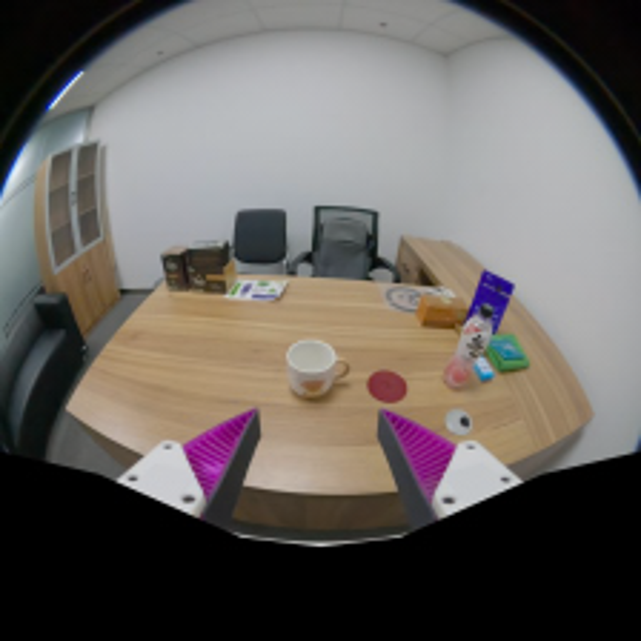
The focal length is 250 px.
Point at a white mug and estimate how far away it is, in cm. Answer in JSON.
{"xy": [313, 373], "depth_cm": 42.9}
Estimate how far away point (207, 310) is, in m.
0.726
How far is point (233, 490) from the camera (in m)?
0.085
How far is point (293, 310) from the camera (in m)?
0.748
